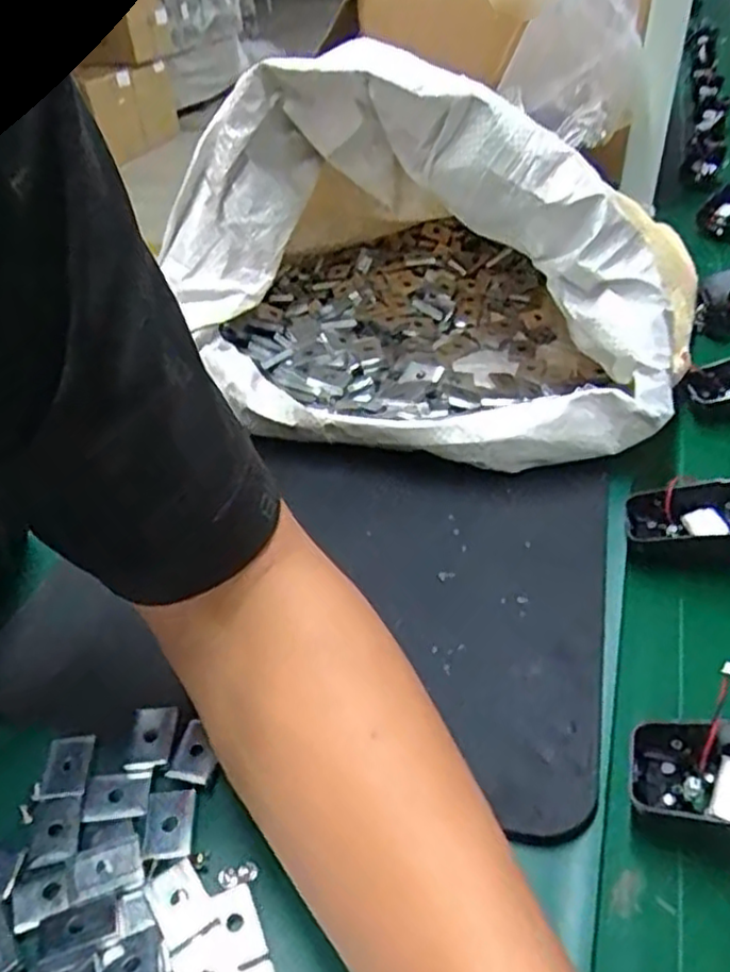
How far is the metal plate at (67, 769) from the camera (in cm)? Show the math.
Opposite edges: (94, 737), (32, 800)
Real size ≈ 3.9 cm
Apparent size = sqrt((94 - 32)^2 + (800 - 737)^2) = 88 px
Focal length ≈ 740 px
Distance = focal length * real size / apparent size = 740 * 3.9 / 88 = 32.8 cm
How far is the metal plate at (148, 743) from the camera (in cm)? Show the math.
Opposite edges: (159, 708), (143, 770)
Real size ≈ 2.9 cm
Apparent size = sqrt((159 - 143)^2 + (770 - 708)^2) = 64 px
Distance = focal length * real size / apparent size = 740 * 2.9 / 64 = 33.5 cm
